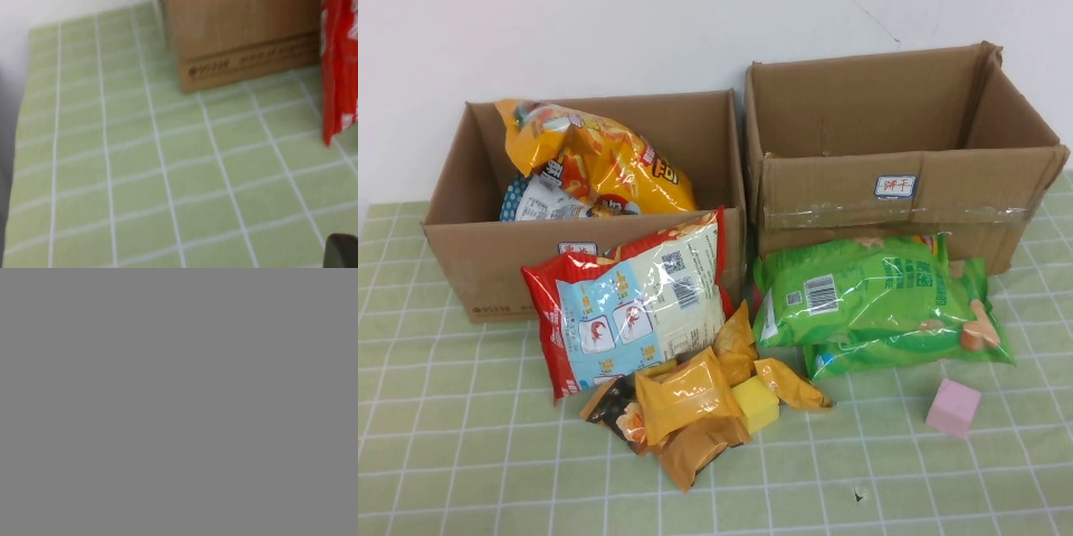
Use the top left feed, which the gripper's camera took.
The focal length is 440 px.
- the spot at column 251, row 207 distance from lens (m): 0.339
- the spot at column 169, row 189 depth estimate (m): 0.364
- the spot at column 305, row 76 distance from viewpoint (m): 0.445
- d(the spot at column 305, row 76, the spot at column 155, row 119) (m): 0.155
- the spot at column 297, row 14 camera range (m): 0.406
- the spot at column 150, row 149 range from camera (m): 0.404
